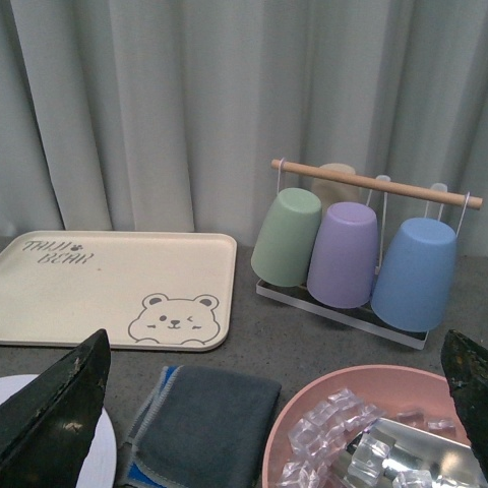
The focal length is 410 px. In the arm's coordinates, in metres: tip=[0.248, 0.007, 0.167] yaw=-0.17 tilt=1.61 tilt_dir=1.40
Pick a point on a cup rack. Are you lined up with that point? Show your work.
Cup rack: at (391, 187)
Where the gripper would land if lowered straight down: below the image
Gap right in the image ≈ 0.176 m
Gap up in the image ≈ 0.377 m
Image right, in the arm's axes = (cos(yaw), sin(yaw)) = (cos(-0.17), sin(-0.17)) = (0.986, -0.169)
Image up, in the arm's axes = (-sin(yaw), cos(yaw)) = (0.169, 0.986)
Move = gap right × image right + gap up × image up = 0.176 × (0.986, -0.169) + 0.377 × (0.169, 0.986) = (0.237, 0.342) m
Goal = tip + move = (0.248, 0.007) + (0.237, 0.342) = (0.485, 0.349) m
Length of the move = √(0.237² + 0.342²) = 0.416 m
Lined up (within 0.02 m)? 0.416 ≥ 0.02, so no
